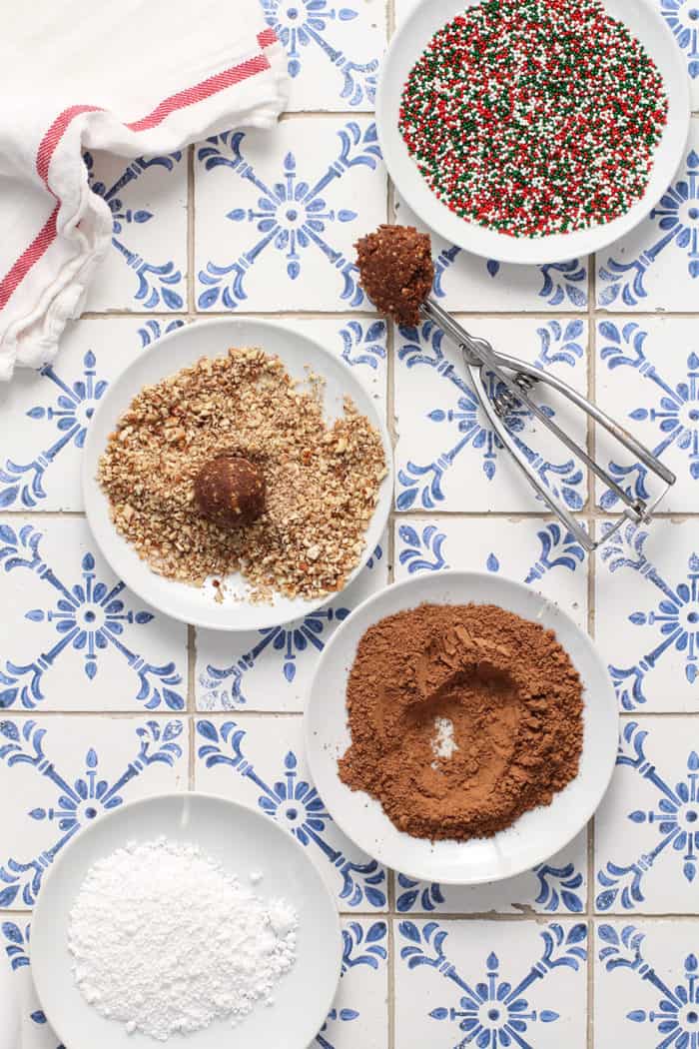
Query: Estimate depth: the chocolate dough ball in scoop at (396, 271).
Result: 74.8 cm.
Query: Can I get the width of the chocolate rum ball at (230, 491)?
Result: 3.6 cm.
Query: What's the z-distance of the metal cookie scoop at (516, 380) from the camera?
Result: 78.3 cm.
Query: For the chocolate dough ball in scoop at (396, 271), is its width over 5 cm?
Result: No.
Query: Could you tell me the width of the round white plate at (165, 366)?
Result: 15.3 cm.
Query: I'm curious how long the metal cookie scoop at (516, 380) is.
Result: 19.5 cm.
Query: distance from camera to the chocolate rum ball at (230, 491)?
Result: 73.6 cm.
